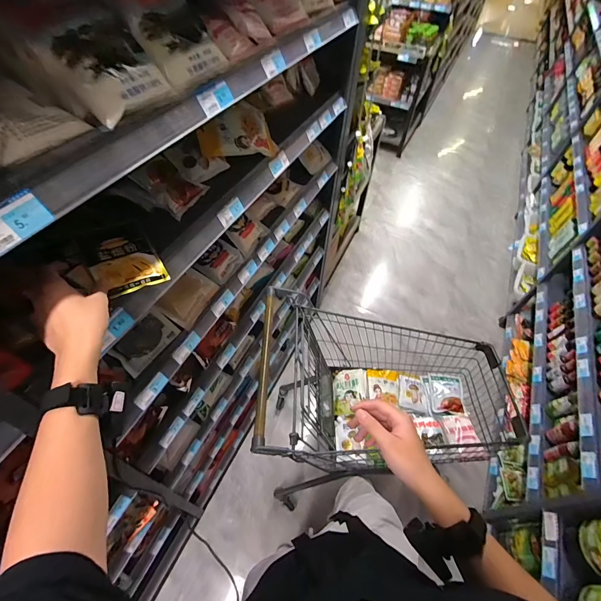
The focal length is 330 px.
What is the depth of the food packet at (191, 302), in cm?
79.8
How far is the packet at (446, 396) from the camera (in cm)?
128.4
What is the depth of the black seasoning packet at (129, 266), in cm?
56.0
